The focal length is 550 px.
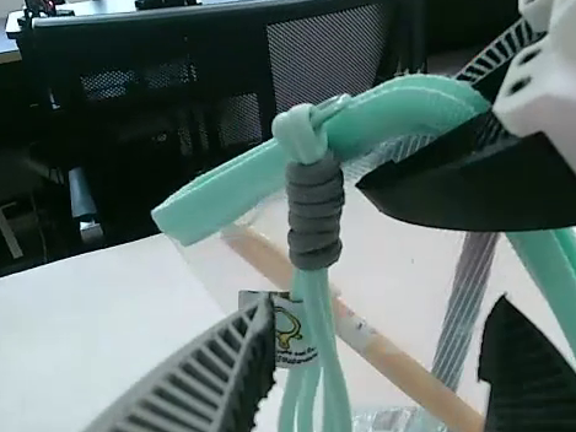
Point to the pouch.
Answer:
(407, 108)

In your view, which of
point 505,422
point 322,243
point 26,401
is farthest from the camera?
point 26,401

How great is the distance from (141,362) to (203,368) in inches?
13.19

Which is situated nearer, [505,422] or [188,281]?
[505,422]

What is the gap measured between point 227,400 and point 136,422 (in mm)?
15

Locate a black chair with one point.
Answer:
(222,53)

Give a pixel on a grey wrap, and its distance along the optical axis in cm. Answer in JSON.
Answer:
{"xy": [316, 206], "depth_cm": 14.1}

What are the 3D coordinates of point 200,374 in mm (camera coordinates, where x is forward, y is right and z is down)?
(103, -16, 29)

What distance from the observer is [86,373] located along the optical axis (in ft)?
1.380

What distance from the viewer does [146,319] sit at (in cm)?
46.0

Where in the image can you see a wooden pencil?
(338,324)

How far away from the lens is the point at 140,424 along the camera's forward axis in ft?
0.302

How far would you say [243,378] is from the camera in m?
0.106

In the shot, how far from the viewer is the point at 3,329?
49.2 cm

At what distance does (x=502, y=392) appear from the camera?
0.305 ft

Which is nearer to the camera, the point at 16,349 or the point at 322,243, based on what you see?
the point at 322,243

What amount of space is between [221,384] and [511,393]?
0.050 m

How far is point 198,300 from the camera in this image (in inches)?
18.44

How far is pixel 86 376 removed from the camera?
418mm

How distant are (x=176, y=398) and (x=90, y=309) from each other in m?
0.423

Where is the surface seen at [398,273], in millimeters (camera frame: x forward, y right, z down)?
(446, 89, 46)
